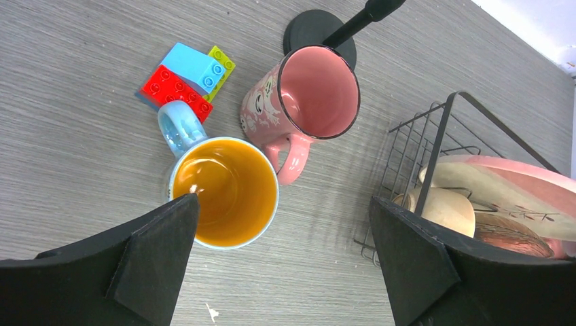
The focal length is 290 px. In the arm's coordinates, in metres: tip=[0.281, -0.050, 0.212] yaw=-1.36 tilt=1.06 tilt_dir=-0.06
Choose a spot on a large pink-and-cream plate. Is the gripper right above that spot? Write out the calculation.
Large pink-and-cream plate: at (519, 189)
Spot straight below the gripper: (208, 200)
Offset right in the image: about 0.317 m
Offset up in the image: about 0.012 m
Image right, in the arm's axes = (cos(yaw), sin(yaw)) = (cos(-1.36), sin(-1.36)) = (0.209, -0.978)
Image up, in the arm's axes = (-sin(yaw), cos(yaw)) = (0.978, 0.209)
Move = offset right * image right + offset up * image up = 0.317 * (0.209, -0.978) + 0.012 * (0.978, 0.209) = (0.078, -0.308) m
New position = tip + move = (0.281, -0.050) + (0.078, -0.308) = (0.359, -0.358) m
Length of the move = sqrt(0.078^2 + (-0.308)^2) = 0.318 m
Lined up (within 0.02 m)? 0.318 >= 0.02, so no
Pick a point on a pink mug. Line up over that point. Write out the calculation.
Pink mug: at (301, 104)
Spot straight below the gripper: (208, 200)
Offset right in the image: about 0.104 m
Offset up in the image: about 0.117 m
Image right, in the arm's axes = (cos(yaw), sin(yaw)) = (cos(-1.36), sin(-1.36)) = (0.209, -0.978)
Image up, in the arm's axes = (-sin(yaw), cos(yaw)) = (0.978, 0.209)
Move = offset right * image right + offset up * image up = 0.104 * (0.209, -0.978) + 0.117 * (0.978, 0.209) = (0.136, -0.077) m
New position = tip + move = (0.281, -0.050) + (0.136, -0.077) = (0.417, -0.127) m
Length of the move = sqrt(0.136^2 + (-0.077)^2) = 0.156 m
Lined up already (within 0.02 m)? 0.156 >= 0.02, so no
